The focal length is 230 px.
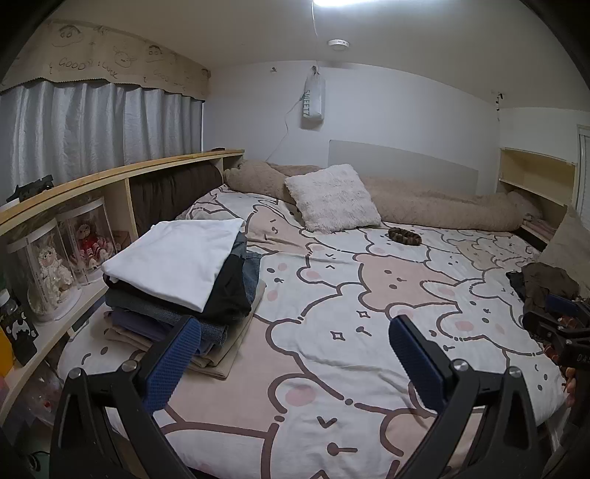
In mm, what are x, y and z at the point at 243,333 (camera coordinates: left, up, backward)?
(98, -157, -419)

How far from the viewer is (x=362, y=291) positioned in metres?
0.59

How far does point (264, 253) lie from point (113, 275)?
51.7cm

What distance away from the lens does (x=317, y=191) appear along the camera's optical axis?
100.9cm

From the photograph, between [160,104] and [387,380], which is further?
[160,104]

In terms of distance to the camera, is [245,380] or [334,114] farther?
[334,114]

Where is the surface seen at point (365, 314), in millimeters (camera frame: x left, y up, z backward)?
(-168, -144, -499)

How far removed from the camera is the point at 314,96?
1.11 m

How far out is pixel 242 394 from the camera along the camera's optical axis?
0.969 feet

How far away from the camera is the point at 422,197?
3.779 feet

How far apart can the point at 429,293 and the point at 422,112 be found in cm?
126.6

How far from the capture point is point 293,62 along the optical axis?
3.565 ft

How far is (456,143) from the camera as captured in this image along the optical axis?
45.41 inches

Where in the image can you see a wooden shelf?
(74, 192)

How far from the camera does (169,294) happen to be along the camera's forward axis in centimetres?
30.8

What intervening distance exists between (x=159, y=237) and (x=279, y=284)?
334 mm

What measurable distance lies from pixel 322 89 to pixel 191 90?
2.673 ft

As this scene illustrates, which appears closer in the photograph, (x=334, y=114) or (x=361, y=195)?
(x=361, y=195)
